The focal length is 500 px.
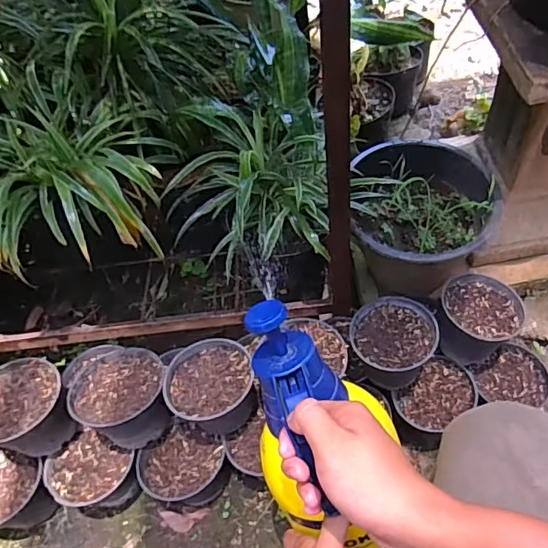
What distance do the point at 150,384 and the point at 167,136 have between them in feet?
1.502

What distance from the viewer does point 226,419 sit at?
2.442ft

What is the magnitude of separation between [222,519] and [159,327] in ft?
1.031

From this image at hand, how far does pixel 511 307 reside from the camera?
71.3 cm

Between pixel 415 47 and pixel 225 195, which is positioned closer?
pixel 225 195

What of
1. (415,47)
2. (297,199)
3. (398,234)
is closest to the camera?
(297,199)

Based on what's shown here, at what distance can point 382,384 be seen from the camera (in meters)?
0.751

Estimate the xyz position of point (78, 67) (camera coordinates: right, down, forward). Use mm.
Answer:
(-315, -342, 905)

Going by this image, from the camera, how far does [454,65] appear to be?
148.0cm

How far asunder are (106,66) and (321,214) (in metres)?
0.454

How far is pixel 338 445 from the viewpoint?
307 millimetres

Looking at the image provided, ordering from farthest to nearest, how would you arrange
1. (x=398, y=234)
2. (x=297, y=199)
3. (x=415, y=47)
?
(x=415, y=47), (x=398, y=234), (x=297, y=199)

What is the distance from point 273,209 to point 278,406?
0.432 meters

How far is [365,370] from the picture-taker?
77.2 centimetres

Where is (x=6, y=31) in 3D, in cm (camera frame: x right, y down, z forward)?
(-47.6, -44.0, 101.5)

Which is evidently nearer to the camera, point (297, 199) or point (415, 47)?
point (297, 199)

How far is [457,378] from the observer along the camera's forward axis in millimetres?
740

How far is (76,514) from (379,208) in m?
0.680

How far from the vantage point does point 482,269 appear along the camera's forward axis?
874 millimetres

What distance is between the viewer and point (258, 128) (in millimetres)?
828

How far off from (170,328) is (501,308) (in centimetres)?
52.7

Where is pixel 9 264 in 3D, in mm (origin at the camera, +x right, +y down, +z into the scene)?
(-364, -12, 771)
